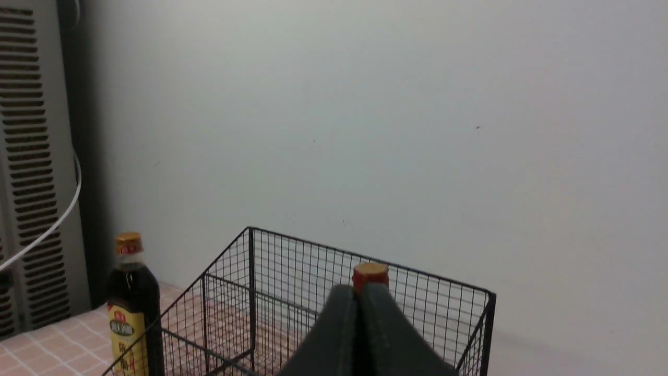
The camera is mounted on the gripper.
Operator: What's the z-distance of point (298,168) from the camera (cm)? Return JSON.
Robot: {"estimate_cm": 78.9}
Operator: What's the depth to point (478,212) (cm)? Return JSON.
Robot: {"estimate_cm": 62.9}
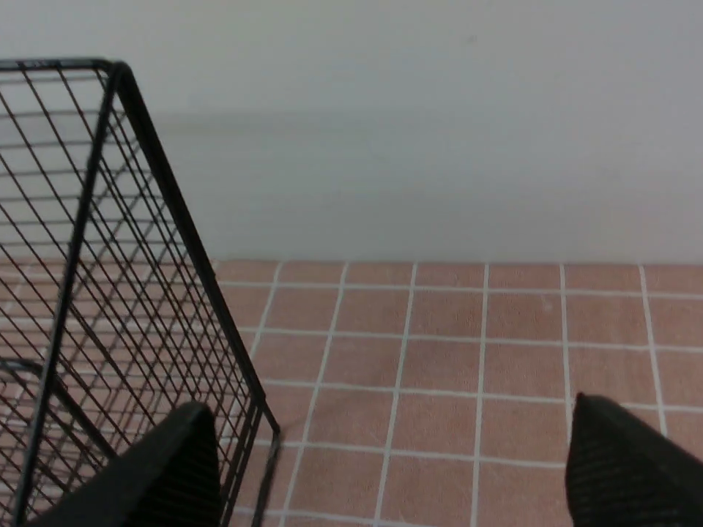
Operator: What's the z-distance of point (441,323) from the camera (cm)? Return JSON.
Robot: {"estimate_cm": 42.6}
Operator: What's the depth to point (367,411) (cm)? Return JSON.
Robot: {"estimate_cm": 38.8}
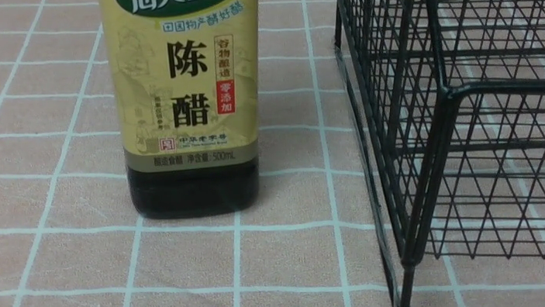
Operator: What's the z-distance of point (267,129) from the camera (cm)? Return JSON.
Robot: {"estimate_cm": 41.4}
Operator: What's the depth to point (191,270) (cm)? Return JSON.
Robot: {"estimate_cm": 32.3}
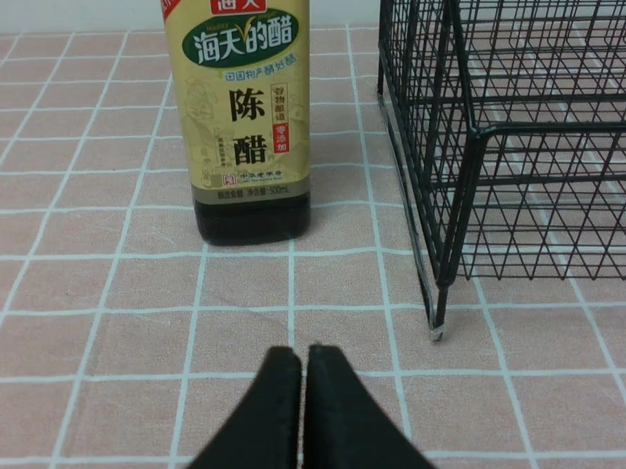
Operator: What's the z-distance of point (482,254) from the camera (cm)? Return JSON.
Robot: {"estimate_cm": 34.7}
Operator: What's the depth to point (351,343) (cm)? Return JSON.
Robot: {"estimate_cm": 30.3}
